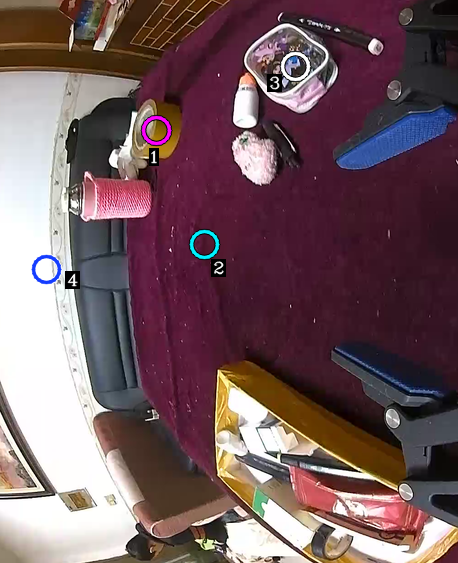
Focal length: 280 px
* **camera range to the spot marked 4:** 1.440 m
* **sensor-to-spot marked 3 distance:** 0.186 m
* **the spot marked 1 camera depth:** 0.399 m
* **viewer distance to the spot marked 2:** 0.391 m
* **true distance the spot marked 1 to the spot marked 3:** 0.283 m
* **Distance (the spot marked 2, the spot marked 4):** 1.504 m
